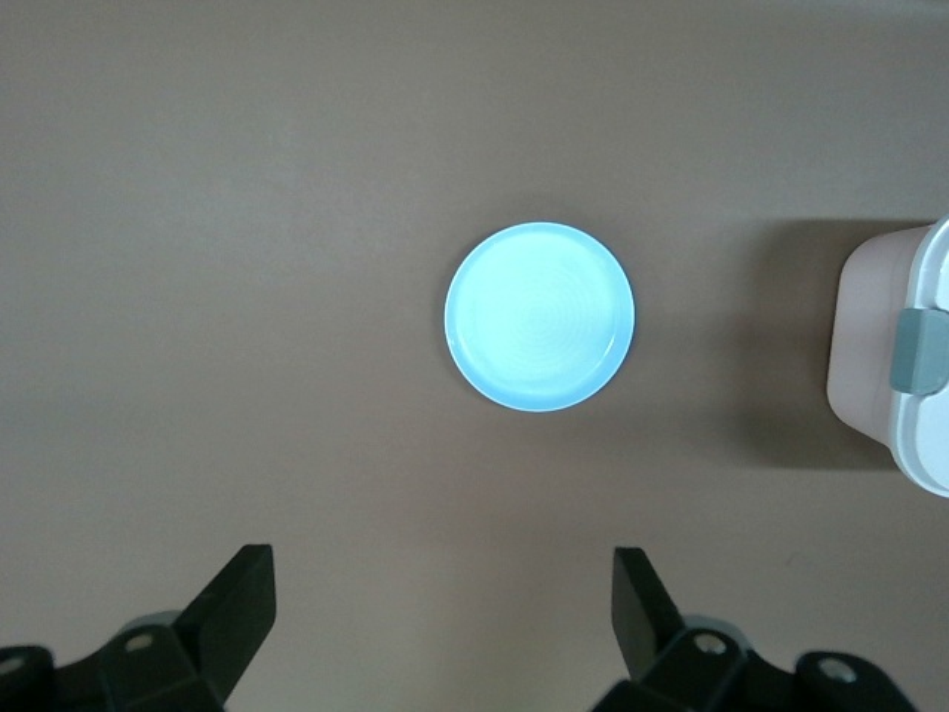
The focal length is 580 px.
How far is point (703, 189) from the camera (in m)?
0.56
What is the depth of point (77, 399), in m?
0.60
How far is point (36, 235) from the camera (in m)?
0.57
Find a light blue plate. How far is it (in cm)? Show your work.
Position in the image: (539, 304)
Edge pixels: (445, 317), (633, 317)
Apparent size = 633 − 445 = 188 px
Actual size ≈ 18.6 cm
Depth = focal length × actual size / apparent size = 580 × 18.6 / 188 = 57.4 cm
